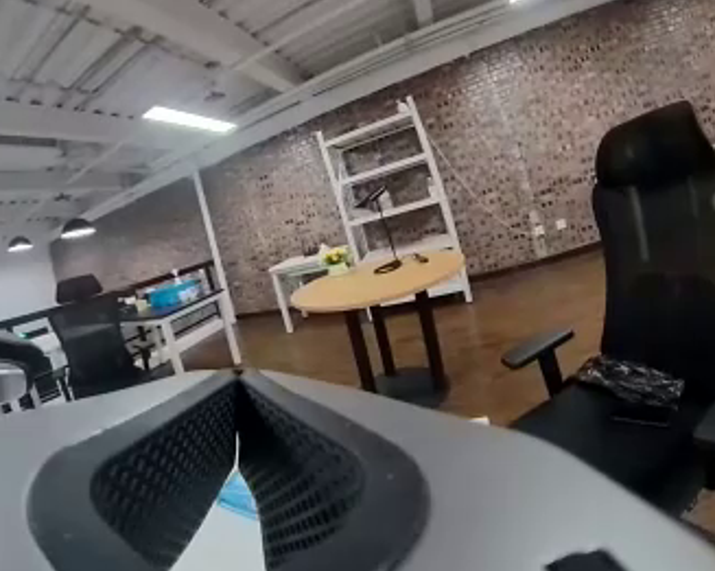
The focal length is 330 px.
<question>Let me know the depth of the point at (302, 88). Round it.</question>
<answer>310 centimeters</answer>
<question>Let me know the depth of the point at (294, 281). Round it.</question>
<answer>430 centimeters</answer>
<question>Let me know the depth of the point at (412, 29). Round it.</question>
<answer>328 centimeters</answer>
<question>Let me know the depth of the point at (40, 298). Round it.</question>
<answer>420 centimeters</answer>
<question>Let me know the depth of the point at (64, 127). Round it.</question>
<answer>201 centimeters</answer>
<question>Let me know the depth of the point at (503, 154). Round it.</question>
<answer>341 centimeters</answer>
